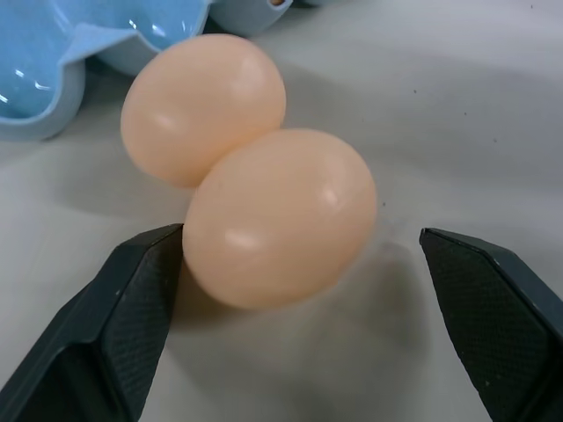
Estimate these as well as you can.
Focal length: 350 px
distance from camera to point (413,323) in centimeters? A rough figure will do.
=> Its depth is about 10 cm.
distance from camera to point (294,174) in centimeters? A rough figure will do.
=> Its depth is about 7 cm.
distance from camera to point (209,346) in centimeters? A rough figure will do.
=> Its depth is about 9 cm.
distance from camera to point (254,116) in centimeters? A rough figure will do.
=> Its depth is about 9 cm.
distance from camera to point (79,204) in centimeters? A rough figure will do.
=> Its depth is about 11 cm.
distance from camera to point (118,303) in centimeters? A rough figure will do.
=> Its depth is about 6 cm.
